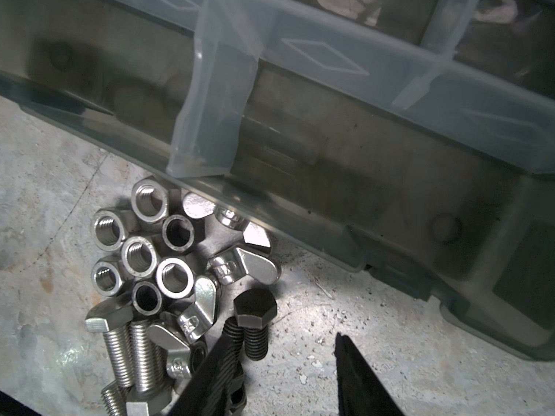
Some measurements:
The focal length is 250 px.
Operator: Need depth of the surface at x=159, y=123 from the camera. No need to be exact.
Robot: around 15 centimeters
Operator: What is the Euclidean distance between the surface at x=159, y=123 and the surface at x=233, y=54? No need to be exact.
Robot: around 7 centimeters
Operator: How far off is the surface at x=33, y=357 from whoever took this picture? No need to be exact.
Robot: around 18 centimeters
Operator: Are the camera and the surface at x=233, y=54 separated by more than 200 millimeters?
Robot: no
